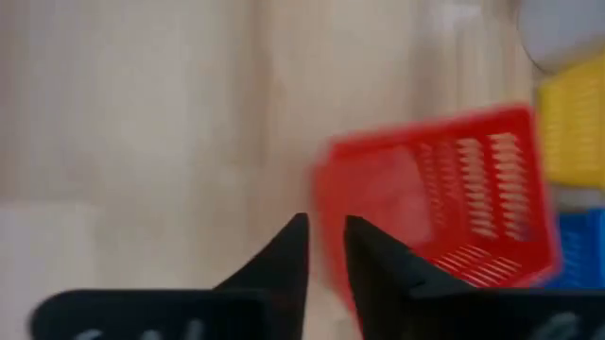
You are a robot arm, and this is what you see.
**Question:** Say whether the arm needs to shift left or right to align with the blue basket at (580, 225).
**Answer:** right

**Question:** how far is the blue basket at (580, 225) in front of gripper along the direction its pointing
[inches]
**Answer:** 4

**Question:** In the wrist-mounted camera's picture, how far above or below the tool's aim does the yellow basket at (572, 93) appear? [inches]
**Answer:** 1 up

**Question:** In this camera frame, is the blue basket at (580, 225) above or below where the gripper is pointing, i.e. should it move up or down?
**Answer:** down

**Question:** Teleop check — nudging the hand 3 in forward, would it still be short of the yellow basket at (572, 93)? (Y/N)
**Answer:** Y

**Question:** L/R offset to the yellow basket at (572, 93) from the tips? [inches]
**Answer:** 9 right

